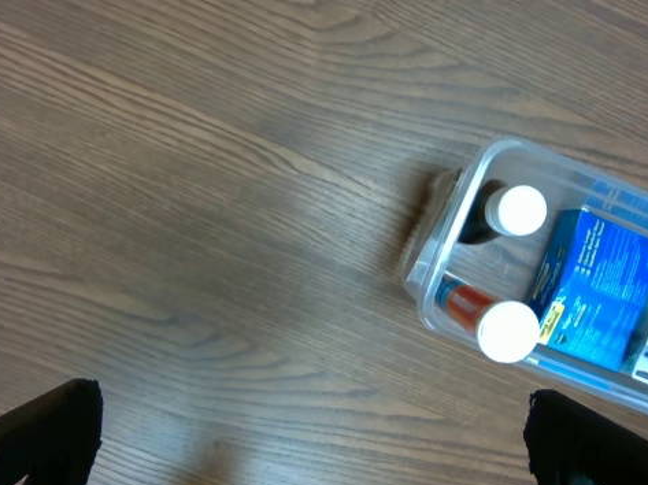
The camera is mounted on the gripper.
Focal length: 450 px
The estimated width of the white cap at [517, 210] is 0.033 m.
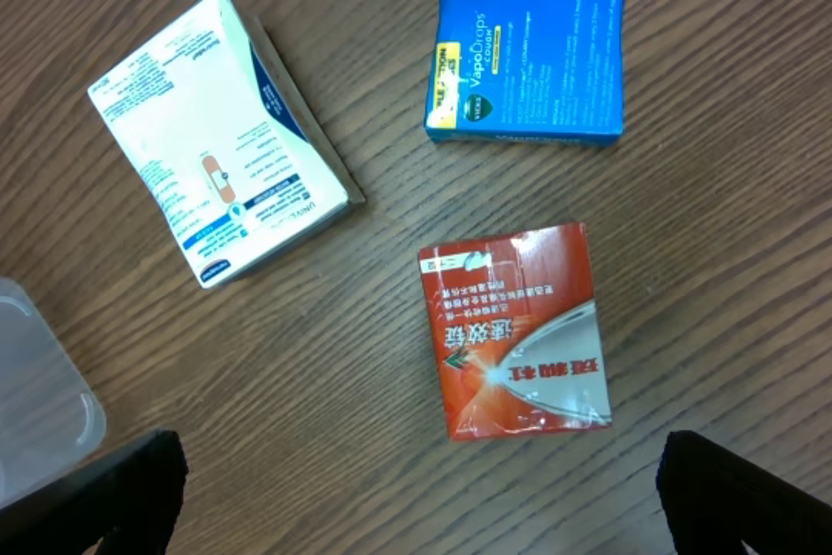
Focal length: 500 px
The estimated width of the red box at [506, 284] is 0.069 m.
